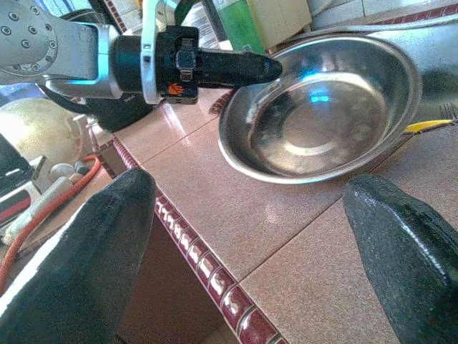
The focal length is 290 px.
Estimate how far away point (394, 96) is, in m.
0.21
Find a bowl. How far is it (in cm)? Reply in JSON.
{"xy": [342, 100], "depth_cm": 24.7}
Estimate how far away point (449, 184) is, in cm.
15.7
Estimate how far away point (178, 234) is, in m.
0.23
